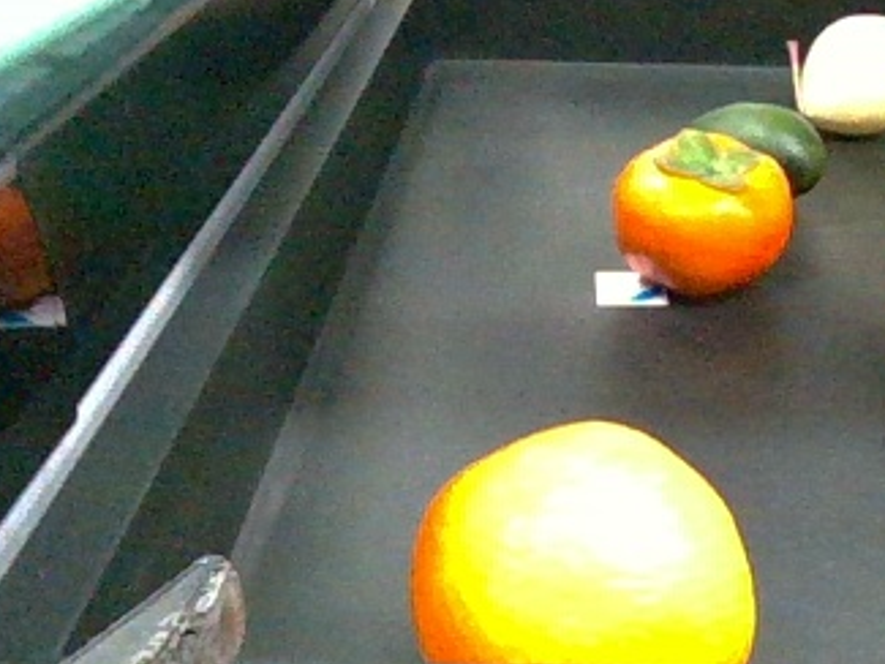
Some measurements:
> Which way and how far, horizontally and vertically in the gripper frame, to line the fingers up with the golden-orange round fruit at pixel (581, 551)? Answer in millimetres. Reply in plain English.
The gripper should go 6 mm left and 110 mm down.
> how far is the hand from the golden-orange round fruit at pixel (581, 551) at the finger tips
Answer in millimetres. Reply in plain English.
Looks like 179 mm.
